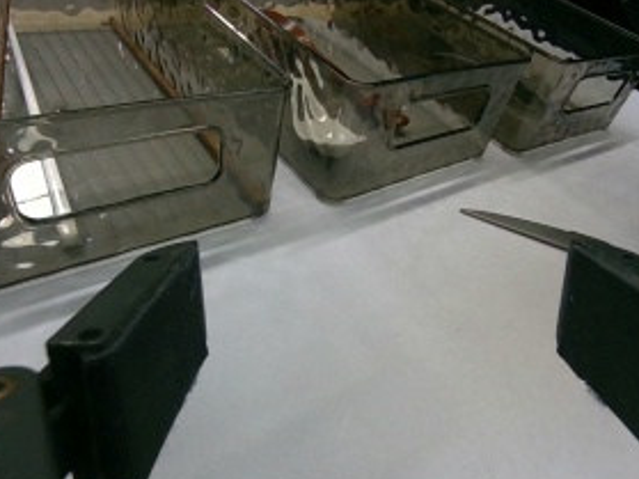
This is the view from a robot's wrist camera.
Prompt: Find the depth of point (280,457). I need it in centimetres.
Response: 17.9 centimetres.

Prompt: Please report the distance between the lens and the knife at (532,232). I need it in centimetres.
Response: 30.3 centimetres.

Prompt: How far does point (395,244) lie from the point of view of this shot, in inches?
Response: 10.8 inches.

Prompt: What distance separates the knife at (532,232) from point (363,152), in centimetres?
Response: 12.2 centimetres.

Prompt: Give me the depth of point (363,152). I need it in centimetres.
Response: 27.1 centimetres.

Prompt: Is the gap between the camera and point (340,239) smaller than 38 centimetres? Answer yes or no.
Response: Yes.

